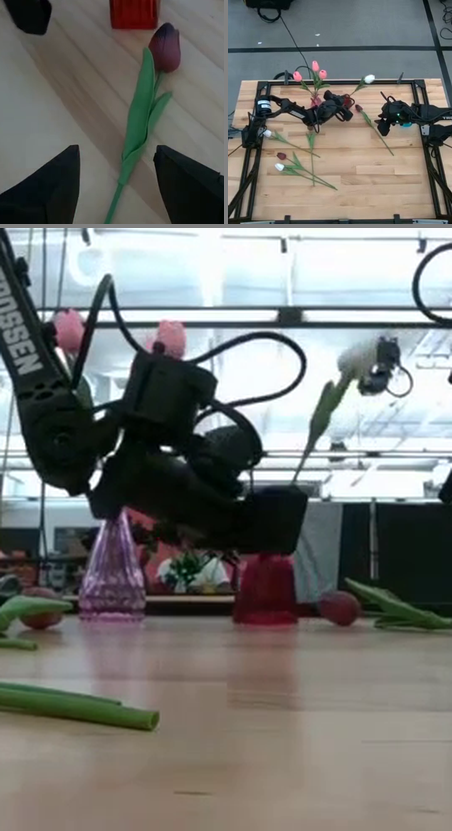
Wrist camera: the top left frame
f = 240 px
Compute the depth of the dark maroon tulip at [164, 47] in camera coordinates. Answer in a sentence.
The depth is 21.7 centimeters.
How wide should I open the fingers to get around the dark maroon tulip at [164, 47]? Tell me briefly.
roughly 2.9 centimeters
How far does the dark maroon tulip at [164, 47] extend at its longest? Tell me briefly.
close to 4.5 centimeters
